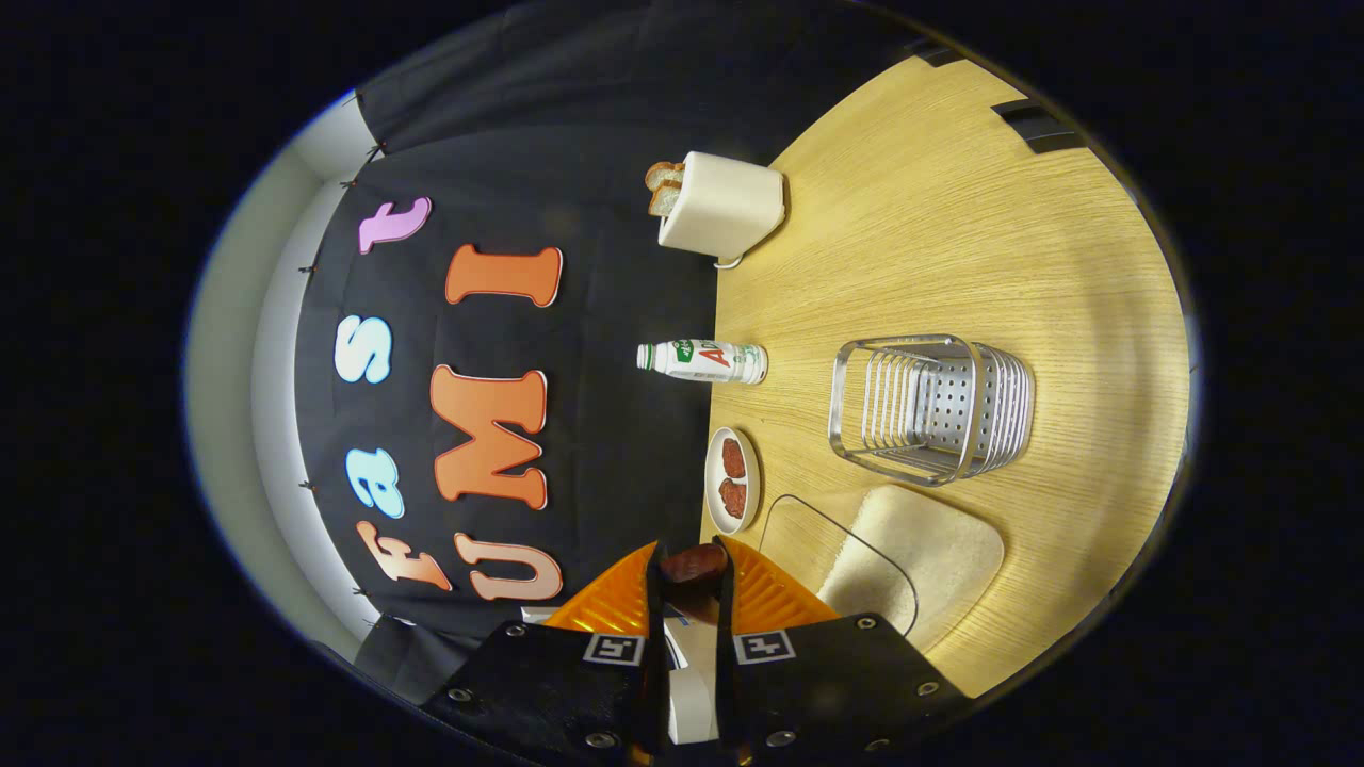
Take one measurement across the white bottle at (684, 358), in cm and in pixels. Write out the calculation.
Actual size ≈ 17.8 cm
Endpoints: (638, 354), (766, 365)
Apparent size = √((766 − 638)² + (365 − 354)²) = 128 px
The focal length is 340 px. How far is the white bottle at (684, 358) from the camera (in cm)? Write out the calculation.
Distance from the camera = focal length × actual size ÷ apparent size = 340 × 17.8 ÷ 128 = 47.3 cm
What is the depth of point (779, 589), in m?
0.094
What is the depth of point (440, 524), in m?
0.675
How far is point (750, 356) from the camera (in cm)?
47.0
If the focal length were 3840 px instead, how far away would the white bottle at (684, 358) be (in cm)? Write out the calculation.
Distance from the camera = focal length × actual size ÷ apparent size = 3840 × 17.8 ÷ 128 = 534.0 cm
